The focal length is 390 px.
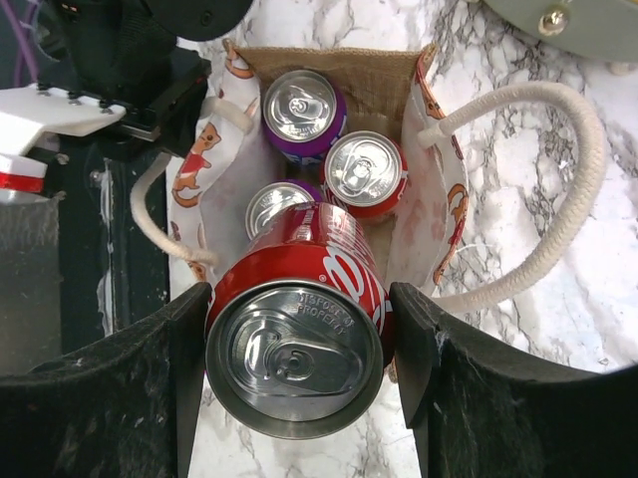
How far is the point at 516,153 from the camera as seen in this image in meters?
0.372

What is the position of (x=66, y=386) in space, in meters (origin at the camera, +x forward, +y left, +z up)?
(0.055, 0.036, -0.021)

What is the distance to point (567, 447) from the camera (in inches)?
2.04

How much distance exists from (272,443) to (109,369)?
36.3 cm

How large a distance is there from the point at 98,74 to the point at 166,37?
4.3cm

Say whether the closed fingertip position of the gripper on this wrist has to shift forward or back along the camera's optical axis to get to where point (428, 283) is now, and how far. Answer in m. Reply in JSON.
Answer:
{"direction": "forward", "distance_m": 0.099}

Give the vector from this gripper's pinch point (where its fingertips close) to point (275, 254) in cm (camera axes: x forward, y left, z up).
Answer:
(-2.6, 0.7, 1.4)

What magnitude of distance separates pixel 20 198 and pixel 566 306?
418mm

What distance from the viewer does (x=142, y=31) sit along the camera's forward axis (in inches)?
8.15

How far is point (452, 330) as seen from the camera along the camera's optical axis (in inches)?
3.77

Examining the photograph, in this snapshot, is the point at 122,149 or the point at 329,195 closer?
the point at 122,149

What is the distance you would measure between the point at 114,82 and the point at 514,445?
247 millimetres

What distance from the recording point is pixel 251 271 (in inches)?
4.67

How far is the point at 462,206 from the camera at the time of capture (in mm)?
235

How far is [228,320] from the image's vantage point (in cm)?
11.2

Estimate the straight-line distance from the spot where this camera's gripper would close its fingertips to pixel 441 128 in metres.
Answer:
0.143

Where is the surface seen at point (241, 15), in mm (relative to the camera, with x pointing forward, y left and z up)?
(172, 35, 100)

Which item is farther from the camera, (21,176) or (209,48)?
(209,48)

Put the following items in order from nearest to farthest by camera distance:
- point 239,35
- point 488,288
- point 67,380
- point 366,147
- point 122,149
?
point 67,380
point 488,288
point 122,149
point 366,147
point 239,35

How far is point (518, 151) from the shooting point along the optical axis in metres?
0.372

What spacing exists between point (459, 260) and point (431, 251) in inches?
4.57

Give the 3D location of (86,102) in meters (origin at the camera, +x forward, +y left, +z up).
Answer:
(0.217, 0.131, 0.078)

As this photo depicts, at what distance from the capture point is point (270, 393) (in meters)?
0.116

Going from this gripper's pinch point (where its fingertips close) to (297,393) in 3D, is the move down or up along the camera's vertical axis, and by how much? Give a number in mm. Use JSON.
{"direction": "down", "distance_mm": 27}

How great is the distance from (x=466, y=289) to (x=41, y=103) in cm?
35.0

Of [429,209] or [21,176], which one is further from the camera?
[429,209]

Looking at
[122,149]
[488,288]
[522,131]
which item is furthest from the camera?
[522,131]
